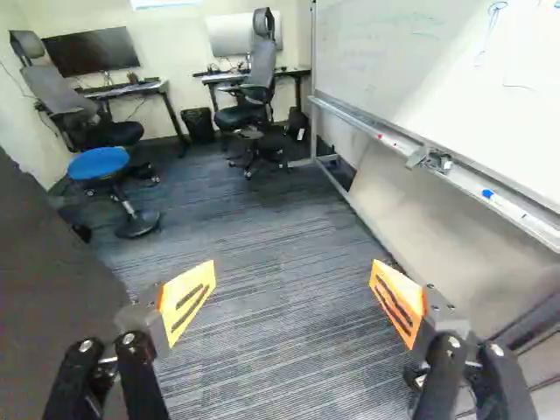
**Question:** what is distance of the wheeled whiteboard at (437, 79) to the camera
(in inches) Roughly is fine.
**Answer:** 27 inches.

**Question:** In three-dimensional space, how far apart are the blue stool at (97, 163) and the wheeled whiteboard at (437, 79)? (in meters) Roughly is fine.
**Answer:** 1.73 meters.

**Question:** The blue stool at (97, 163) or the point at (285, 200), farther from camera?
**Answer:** The point at (285, 200).

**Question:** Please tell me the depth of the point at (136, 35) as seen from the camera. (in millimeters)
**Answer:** 2161 millimeters.

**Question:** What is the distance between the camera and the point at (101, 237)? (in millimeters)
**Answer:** 1503 millimeters.

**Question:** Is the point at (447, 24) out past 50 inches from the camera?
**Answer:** Nope.

